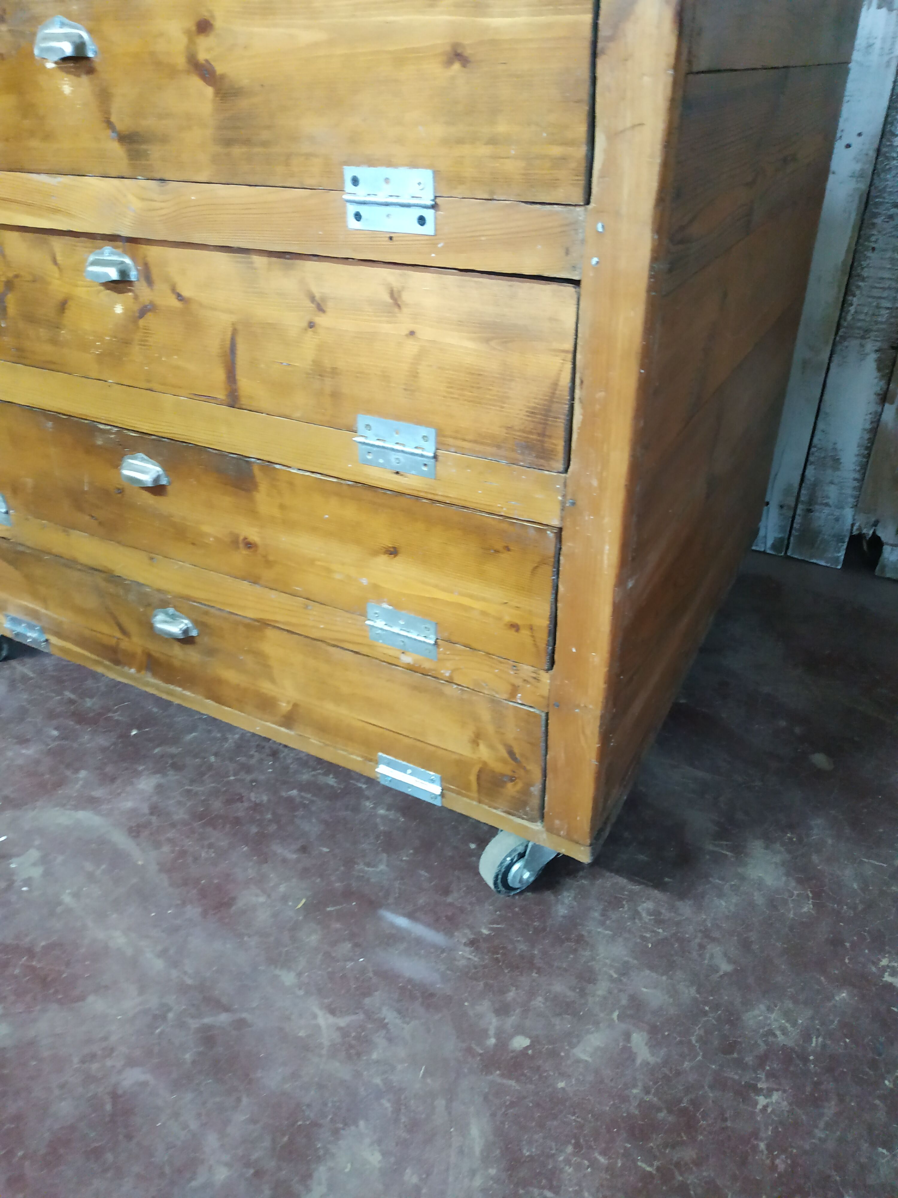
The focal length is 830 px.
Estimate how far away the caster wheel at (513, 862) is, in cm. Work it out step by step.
Opposite edges: (540, 844), (496, 892)
Real size ≈ 7.1 cm
Size in pixels = sqrt((540 - 496)^2 + (892 - 844)^2) = 65 px
Distance from the camera = focal length * real size / size in pixels = 830 * 7.1 / 65 = 90.7 cm
